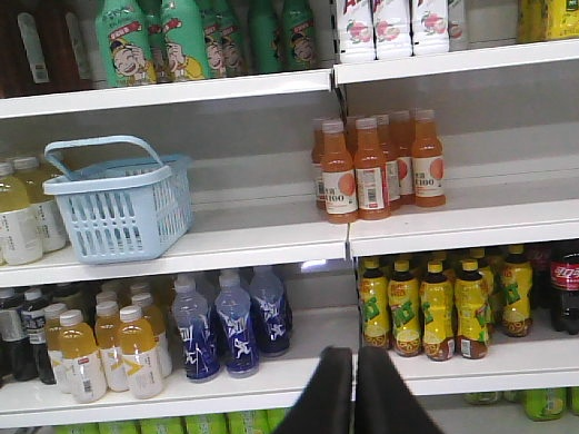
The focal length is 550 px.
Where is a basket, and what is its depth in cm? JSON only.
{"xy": [121, 199], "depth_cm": 93.2}
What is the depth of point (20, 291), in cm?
118.1
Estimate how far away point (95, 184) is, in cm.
90.9
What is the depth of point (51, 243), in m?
1.085
